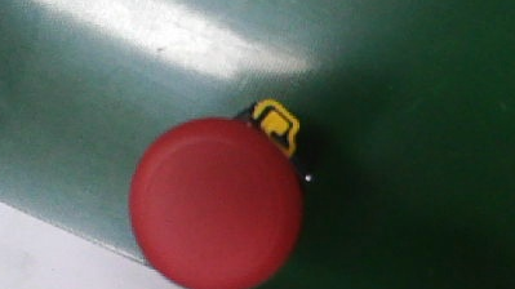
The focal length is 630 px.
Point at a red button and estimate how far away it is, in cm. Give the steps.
Location: (214, 189)
Endpoints: (131, 207), (301, 207)
Apparent size = 301 - 131 = 170 px
True size ~ 3.5 cm
Depth = focal length * true size / apparent size = 630 * 3.5 / 170 = 13.0 cm
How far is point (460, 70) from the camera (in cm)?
20.1
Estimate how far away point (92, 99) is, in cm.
21.1
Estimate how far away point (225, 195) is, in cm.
12.4
